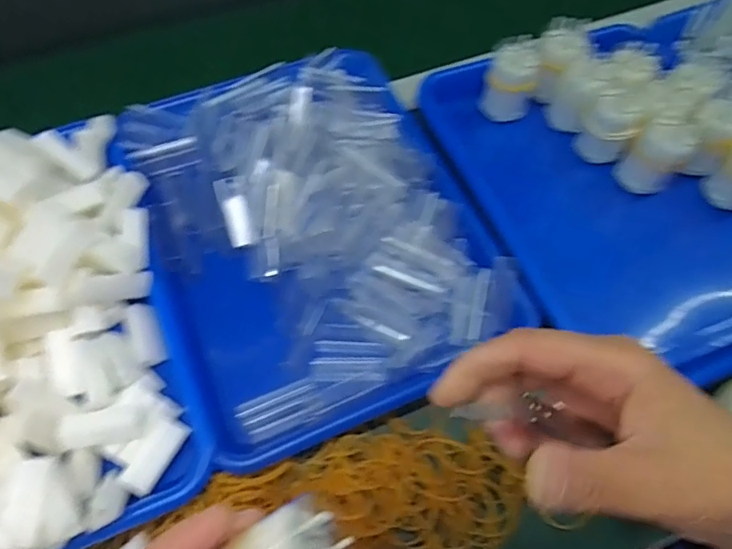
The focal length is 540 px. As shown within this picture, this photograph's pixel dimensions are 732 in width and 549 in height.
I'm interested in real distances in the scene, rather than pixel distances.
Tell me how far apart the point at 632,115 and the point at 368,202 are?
0.732 feet

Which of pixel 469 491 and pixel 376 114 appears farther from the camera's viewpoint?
pixel 376 114

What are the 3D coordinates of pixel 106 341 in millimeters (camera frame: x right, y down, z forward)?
(-180, 46, 369)

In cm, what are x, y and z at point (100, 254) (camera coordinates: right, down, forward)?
(-18.4, -1.4, 36.8)

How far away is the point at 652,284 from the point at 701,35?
25.6cm

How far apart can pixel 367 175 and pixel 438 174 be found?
60mm

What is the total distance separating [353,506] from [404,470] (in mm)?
40

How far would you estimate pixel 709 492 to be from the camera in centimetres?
18.8

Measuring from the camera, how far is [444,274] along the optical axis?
0.385m

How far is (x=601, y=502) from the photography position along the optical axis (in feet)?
0.599

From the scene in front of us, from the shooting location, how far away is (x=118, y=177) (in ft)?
1.327

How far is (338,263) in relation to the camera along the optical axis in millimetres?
395

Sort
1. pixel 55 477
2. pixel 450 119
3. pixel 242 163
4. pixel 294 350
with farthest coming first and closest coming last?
pixel 450 119 → pixel 242 163 → pixel 294 350 → pixel 55 477

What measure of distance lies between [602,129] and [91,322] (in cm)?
42.0

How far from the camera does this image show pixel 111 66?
868 mm

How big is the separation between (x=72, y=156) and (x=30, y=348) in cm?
16.3

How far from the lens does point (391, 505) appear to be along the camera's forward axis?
33.1 cm

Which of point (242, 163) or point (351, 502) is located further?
point (242, 163)

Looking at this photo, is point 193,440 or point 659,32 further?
point 659,32

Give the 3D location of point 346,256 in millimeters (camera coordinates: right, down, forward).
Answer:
(-14, -13, 396)

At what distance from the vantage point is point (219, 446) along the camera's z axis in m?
0.338

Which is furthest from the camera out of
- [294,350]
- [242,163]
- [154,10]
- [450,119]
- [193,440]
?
[154,10]

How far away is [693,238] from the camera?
0.470 m
